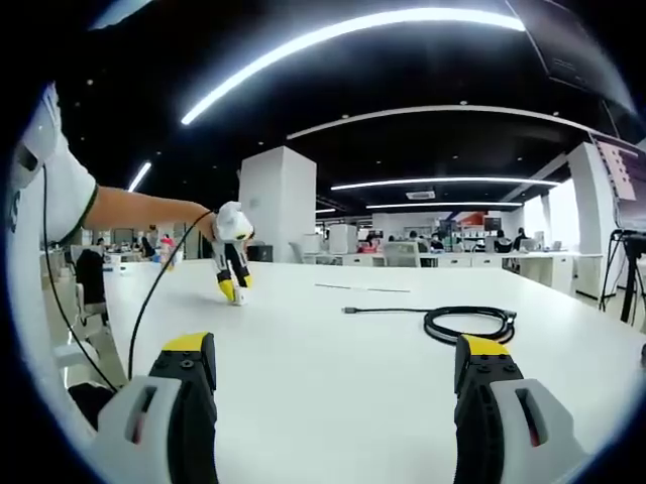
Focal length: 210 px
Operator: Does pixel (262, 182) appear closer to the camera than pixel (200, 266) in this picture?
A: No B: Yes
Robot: A
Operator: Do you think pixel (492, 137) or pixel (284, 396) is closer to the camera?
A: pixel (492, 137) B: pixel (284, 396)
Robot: B
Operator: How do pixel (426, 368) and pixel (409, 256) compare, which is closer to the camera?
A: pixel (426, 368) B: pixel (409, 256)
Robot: A
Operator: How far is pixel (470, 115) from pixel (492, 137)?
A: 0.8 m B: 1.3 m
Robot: A
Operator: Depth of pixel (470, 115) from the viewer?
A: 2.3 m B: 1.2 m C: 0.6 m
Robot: A
